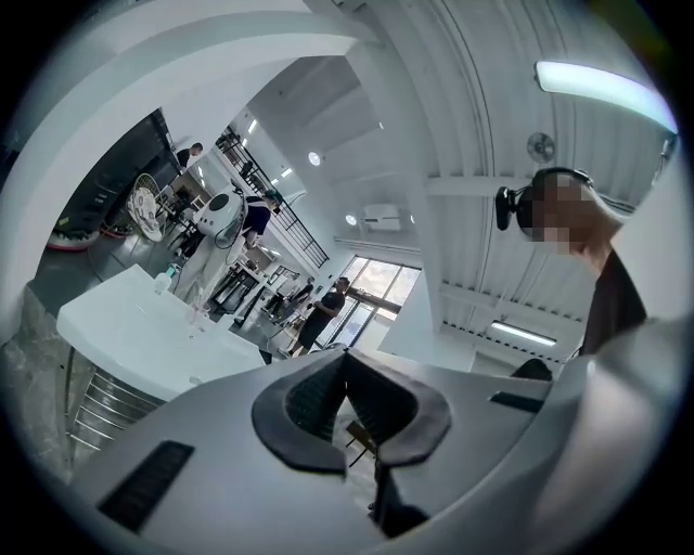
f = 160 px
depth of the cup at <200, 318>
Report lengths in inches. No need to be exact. 22
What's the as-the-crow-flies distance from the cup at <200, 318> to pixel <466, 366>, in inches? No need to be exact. 192
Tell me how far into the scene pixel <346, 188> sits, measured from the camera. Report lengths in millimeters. 6146
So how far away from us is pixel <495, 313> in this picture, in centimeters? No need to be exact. 233
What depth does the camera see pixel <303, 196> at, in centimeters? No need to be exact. 685
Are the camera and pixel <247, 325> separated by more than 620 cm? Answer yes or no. no
